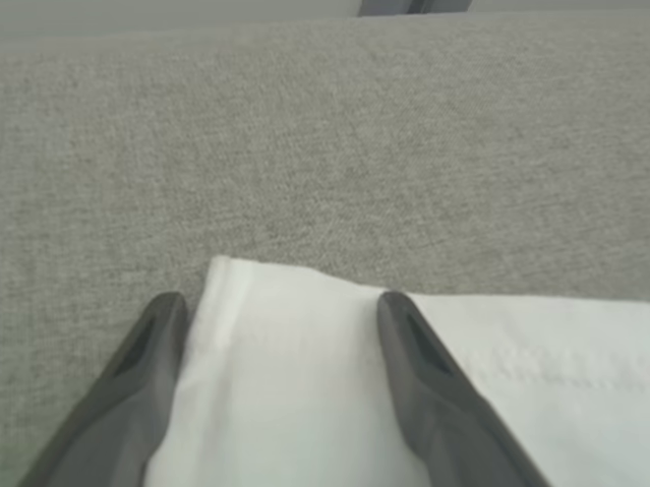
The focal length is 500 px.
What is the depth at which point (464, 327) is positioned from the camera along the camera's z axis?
107mm

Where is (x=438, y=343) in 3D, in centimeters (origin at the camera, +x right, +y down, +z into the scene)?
(2.0, 1.8, 8.8)

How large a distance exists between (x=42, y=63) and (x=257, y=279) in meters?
0.096

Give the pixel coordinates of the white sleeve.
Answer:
(297,452)

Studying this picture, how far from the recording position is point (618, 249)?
12.2cm

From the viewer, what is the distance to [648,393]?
10.3 cm

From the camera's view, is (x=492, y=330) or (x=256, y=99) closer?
(x=492, y=330)

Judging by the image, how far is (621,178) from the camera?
0.137m

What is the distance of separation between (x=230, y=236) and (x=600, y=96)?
0.123 meters

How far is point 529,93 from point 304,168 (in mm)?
77

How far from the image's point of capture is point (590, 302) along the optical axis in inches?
4.43

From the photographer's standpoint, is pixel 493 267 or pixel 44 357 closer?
pixel 44 357

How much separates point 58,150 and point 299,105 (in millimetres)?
64

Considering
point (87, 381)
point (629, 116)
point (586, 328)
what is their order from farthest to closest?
point (629, 116), point (586, 328), point (87, 381)

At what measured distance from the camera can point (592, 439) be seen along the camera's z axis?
0.096 m

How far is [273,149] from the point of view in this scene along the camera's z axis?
128 millimetres

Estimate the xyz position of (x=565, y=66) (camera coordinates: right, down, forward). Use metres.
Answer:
(0.077, -0.056, 0.165)

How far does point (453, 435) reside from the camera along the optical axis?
2.80 inches
